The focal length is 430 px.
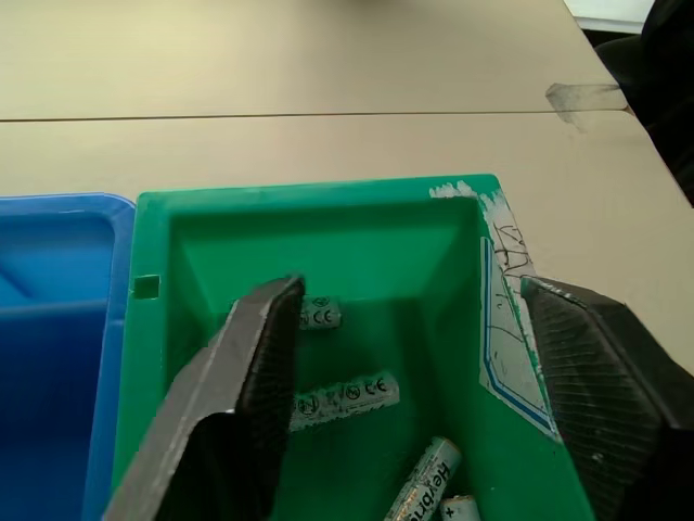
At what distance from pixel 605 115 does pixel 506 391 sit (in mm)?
280

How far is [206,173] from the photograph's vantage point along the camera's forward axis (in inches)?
9.49

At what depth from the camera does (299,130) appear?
26.9 cm

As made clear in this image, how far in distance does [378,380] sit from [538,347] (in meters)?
0.106

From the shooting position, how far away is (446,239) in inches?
6.79

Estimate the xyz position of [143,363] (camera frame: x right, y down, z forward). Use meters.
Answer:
(-0.054, 0.028, 0.116)

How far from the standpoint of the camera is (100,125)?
24.7 cm

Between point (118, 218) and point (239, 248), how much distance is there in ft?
0.142

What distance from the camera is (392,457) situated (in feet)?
0.582

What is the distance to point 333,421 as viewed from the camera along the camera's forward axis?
181 millimetres

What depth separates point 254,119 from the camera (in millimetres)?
267

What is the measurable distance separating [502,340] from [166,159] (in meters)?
0.201

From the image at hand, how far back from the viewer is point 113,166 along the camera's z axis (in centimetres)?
23.4

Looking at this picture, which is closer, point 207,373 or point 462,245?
point 207,373

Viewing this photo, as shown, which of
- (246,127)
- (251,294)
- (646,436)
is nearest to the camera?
(646,436)

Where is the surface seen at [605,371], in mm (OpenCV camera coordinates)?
(41, 18, 67)

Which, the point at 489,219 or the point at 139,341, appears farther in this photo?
the point at 489,219
